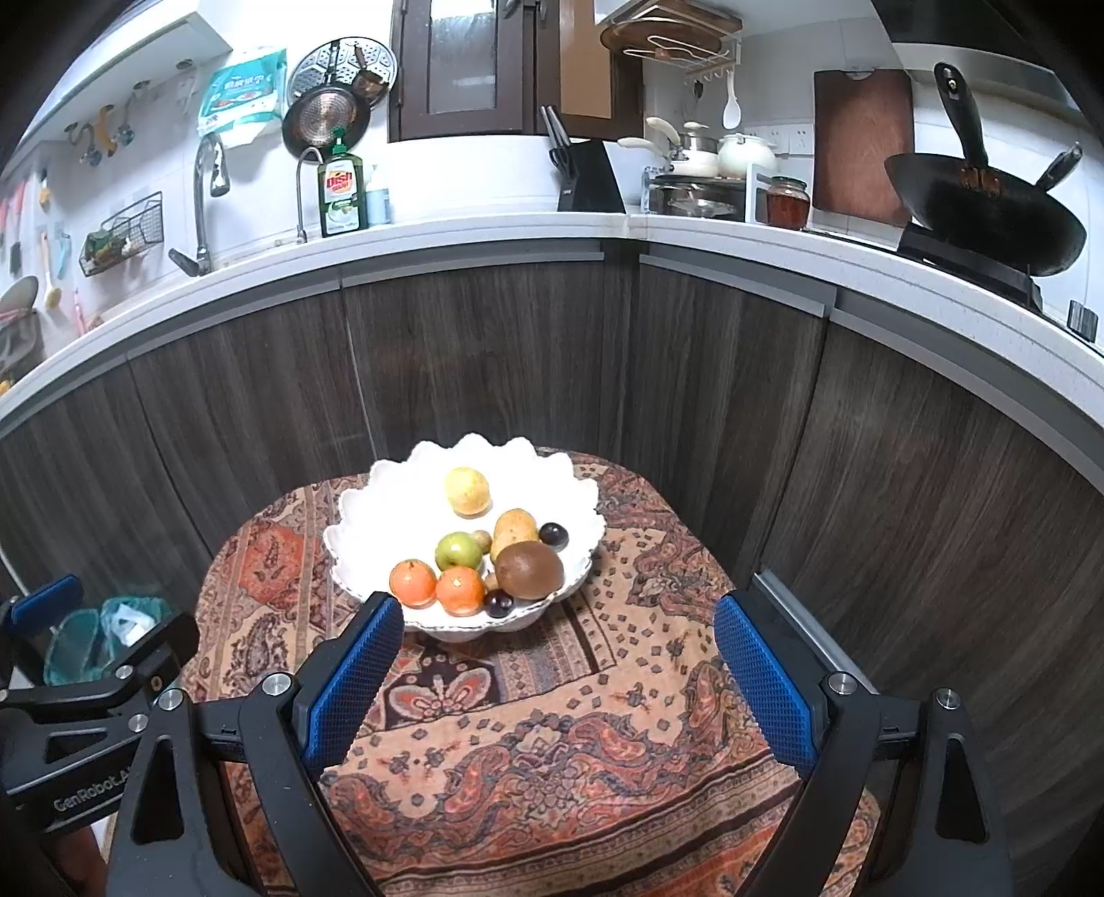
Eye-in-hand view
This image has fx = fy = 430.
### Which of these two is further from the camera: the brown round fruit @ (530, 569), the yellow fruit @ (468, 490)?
the yellow fruit

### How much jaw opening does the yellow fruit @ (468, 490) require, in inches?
2.1 in

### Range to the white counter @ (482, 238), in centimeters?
51.3 cm

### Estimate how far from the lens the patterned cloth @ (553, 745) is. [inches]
11.0 in

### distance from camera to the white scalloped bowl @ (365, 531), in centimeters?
42.8 cm

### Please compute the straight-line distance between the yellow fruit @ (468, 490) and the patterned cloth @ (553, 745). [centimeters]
28.8 cm

